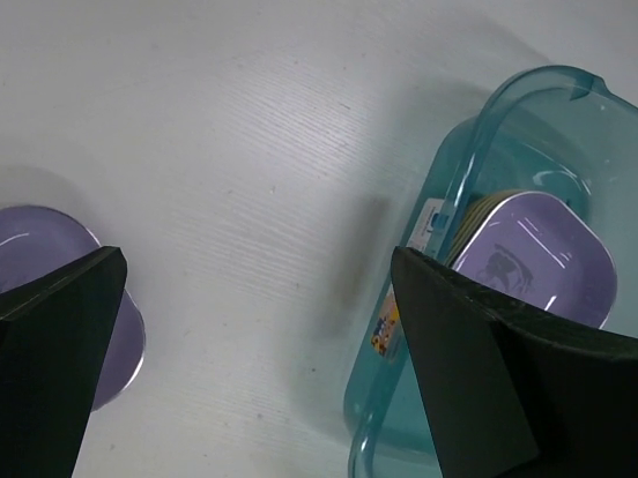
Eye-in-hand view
Work out how far left or right the translucent teal rectangular plastic bin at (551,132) is from the claw. I need it in meters. Number only. Count right as positive. Answer: +0.25
Approach-axis distance from fingertips to the purple plate at (531,252), please. I need it in meters. Number only. Answer: 0.12
What is the forward (approach-axis) distance from the jaw tips to the translucent teal rectangular plastic bin in meters? Number only. Answer: 0.22
left shift needed to align gripper with the purple plate at (531,252)? Answer: nope
